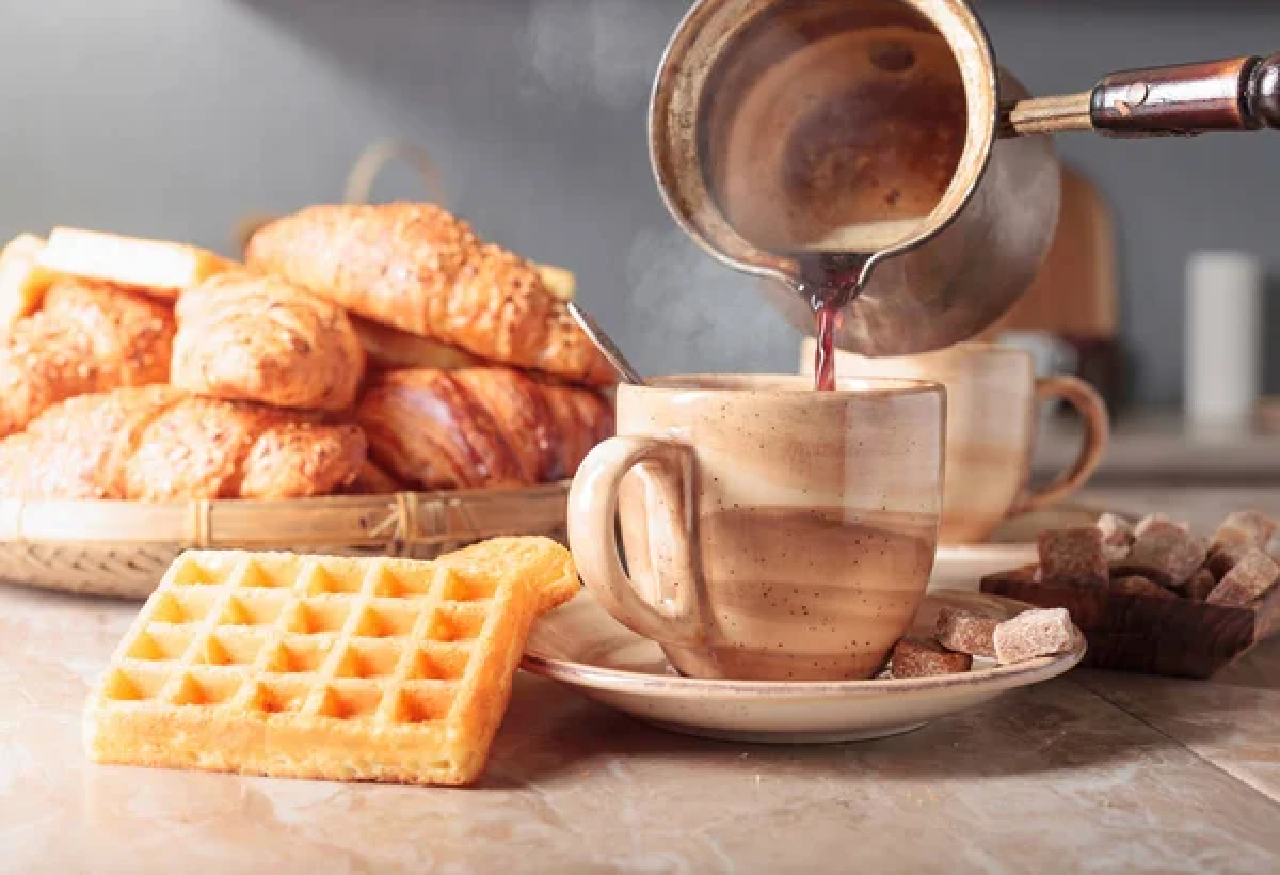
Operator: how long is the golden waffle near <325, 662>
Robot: 13.1 cm
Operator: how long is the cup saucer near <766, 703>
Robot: 14.0 cm
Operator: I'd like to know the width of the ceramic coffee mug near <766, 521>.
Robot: 9.9 cm
